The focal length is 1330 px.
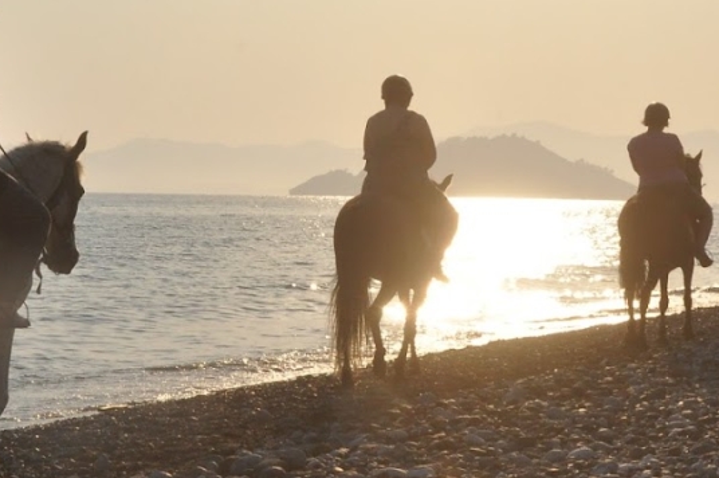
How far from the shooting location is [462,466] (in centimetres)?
927

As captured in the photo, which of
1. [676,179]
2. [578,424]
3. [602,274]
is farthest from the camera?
[602,274]

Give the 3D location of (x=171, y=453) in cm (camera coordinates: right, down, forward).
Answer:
(-147, 167, 1075)

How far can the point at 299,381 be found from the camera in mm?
15885

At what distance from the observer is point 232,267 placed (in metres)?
57.1

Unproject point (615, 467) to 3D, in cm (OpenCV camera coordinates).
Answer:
(169, 150, 878)

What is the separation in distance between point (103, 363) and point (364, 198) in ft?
35.8

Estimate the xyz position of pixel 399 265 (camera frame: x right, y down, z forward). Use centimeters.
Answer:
(40, 26, 1342)

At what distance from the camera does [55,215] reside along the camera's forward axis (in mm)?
9990

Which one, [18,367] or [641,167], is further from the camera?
[18,367]

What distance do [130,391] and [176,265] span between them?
38417mm

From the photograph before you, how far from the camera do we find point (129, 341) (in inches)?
1056

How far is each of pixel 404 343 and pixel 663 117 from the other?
4.64 meters

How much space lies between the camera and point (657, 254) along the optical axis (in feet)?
54.0

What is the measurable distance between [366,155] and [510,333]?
14.9 meters

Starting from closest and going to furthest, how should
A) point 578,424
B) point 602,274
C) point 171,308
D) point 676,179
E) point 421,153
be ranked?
point 578,424 → point 421,153 → point 676,179 → point 171,308 → point 602,274

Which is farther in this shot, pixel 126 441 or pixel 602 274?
pixel 602 274

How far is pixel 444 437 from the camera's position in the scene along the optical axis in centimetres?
1050

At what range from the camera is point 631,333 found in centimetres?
1714

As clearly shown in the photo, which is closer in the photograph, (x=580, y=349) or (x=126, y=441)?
(x=126, y=441)

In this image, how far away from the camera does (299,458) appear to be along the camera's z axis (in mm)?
9814

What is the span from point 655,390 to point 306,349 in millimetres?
13050

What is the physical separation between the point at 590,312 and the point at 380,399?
72.5 ft
